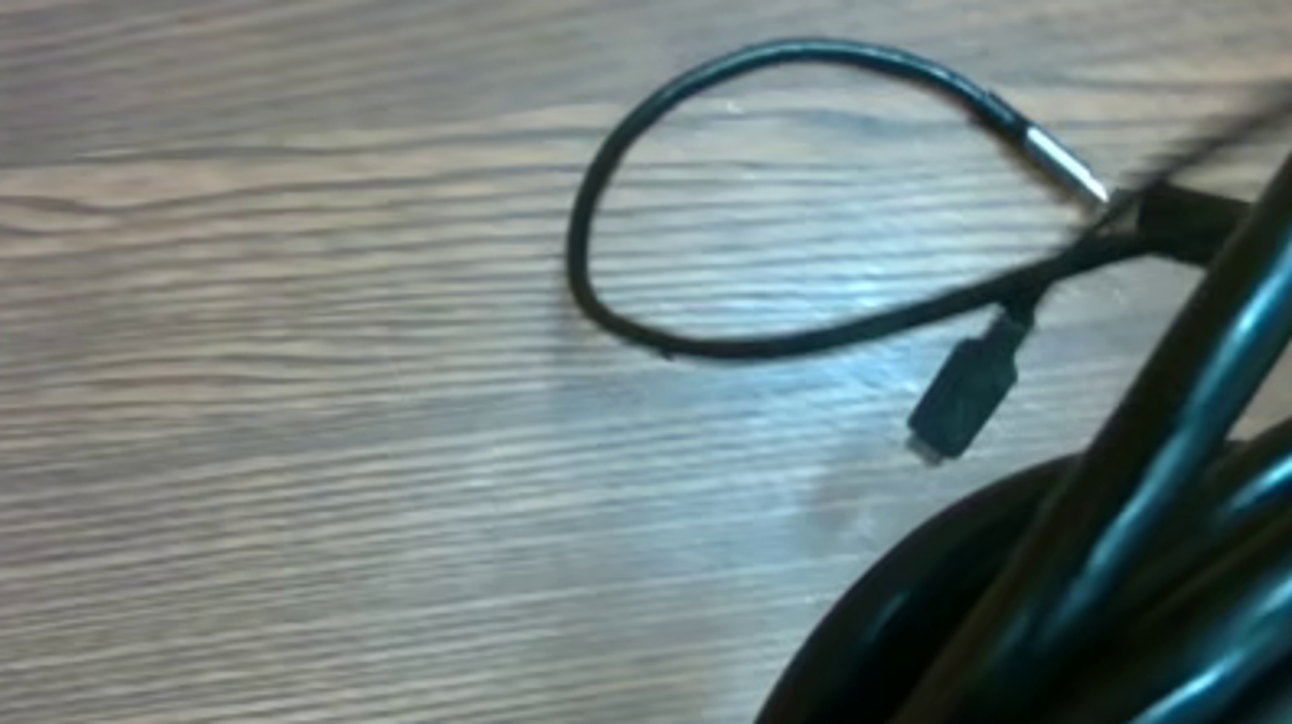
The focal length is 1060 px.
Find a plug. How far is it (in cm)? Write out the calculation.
Location: (970, 389)
Edges: (924, 455), (1017, 316)
Span in pixels = sqrt((1017 - 924)**2 + (455 - 316)**2) = 167 px
Real span ~ 4.6 cm
Distance from the camera = focal length * real span / span in pixels = 1060 * 4.6 / 167 = 29.2 cm
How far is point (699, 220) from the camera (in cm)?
27.8
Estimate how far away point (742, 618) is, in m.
0.267
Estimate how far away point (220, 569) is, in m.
0.253
